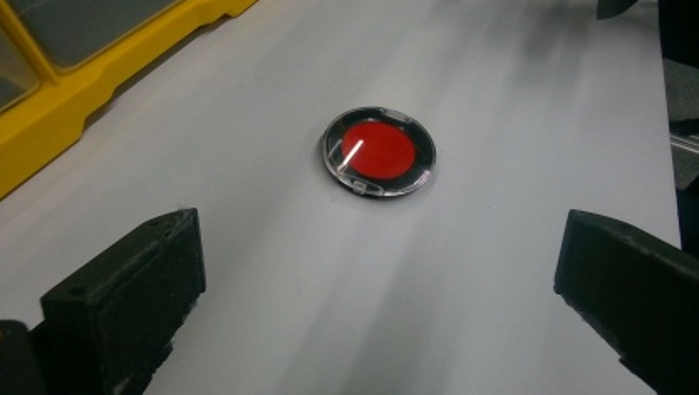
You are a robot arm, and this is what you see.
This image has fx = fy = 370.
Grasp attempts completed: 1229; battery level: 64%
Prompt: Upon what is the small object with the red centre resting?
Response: On a pale, smooth surface.

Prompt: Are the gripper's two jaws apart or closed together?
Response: Apart.

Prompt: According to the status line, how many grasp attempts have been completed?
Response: 1229 grasp attempts.

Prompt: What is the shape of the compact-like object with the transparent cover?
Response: It is round and flat, like a disc.

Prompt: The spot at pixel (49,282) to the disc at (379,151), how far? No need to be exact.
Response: My estimate is 0.17m.

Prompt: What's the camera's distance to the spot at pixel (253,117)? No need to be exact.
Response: Estimated at 0.22m.

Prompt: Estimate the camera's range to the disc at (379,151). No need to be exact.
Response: It's 0.20m away.

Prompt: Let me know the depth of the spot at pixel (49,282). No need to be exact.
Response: It's roughly 0.15m from the lens.

